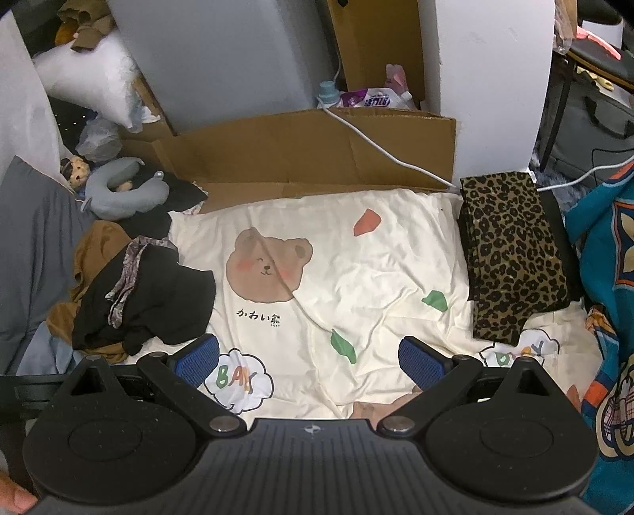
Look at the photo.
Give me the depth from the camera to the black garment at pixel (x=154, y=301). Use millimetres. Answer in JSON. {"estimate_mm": 602}
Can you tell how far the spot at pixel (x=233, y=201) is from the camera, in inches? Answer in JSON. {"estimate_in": 32.1}
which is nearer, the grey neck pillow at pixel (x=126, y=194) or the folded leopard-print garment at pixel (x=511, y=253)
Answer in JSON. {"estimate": "folded leopard-print garment"}
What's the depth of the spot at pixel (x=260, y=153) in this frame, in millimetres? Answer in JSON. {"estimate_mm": 743}
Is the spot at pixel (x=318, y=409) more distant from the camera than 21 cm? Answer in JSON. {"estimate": true}
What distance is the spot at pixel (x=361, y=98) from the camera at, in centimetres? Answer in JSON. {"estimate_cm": 58.6}
